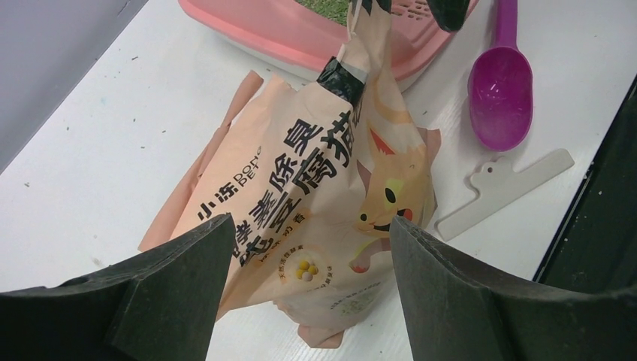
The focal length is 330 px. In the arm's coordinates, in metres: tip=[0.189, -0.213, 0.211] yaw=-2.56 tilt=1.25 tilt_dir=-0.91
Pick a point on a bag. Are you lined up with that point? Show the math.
Bag: at (317, 165)
Spot straight below the gripper: (346, 249)
Error right in the image ~ -0.007 m
Error up in the image ~ 0.043 m
Image right, in the arm's axes = (cos(yaw), sin(yaw)) = (cos(-2.56), sin(-2.56)) = (-0.836, -0.549)
Image up, in the arm's axes = (-sin(yaw), cos(yaw)) = (0.549, -0.836)
Move = error right * image right + error up * image up = -0.007 * (-0.836, -0.549) + 0.043 * (0.549, -0.836) = (0.029, -0.032) m
New position = tip + move = (0.189, -0.213) + (0.029, -0.032) = (0.218, -0.245) m
Distance to move = sqrt(0.029**2 + (-0.032)**2) = 0.043 m
Lined up (within 0.02 m)? 0.043 >= 0.02, so no
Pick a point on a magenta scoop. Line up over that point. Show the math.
Magenta scoop: at (500, 78)
Spot straight below the gripper: (346, 249)
Error right in the image ~ 0.155 m
Error up in the image ~ 0.195 m
Image right, in the arm's axes = (cos(yaw), sin(yaw)) = (cos(-2.56), sin(-2.56)) = (-0.836, -0.549)
Image up, in the arm's axes = (-sin(yaw), cos(yaw)) = (0.549, -0.836)
Move = error right * image right + error up * image up = 0.155 * (-0.836, -0.549) + 0.195 * (0.549, -0.836) = (-0.023, -0.248) m
New position = tip + move = (0.189, -0.213) + (-0.023, -0.248) = (0.166, -0.461) m
Distance to move = sqrt((-0.023)**2 + (-0.248)**2) = 0.249 m
Lined up before the move (within 0.02 m)? 0.249 >= 0.02, so no
